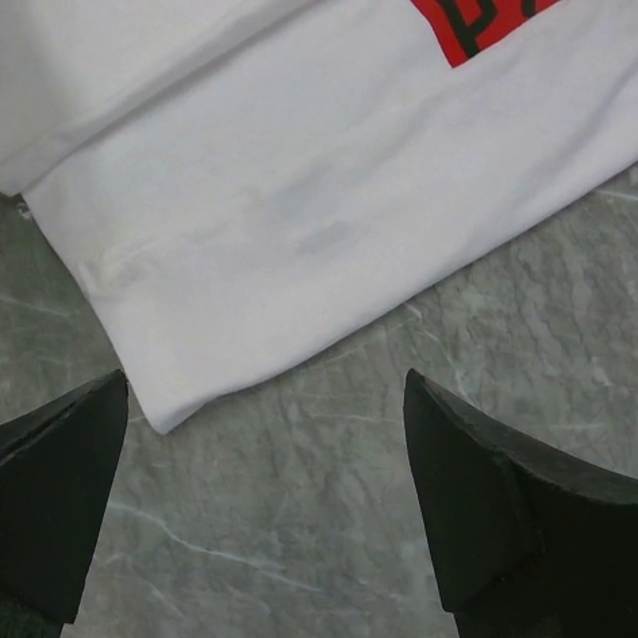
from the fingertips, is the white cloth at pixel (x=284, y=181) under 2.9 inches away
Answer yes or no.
no
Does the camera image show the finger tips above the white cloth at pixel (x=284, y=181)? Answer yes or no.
no
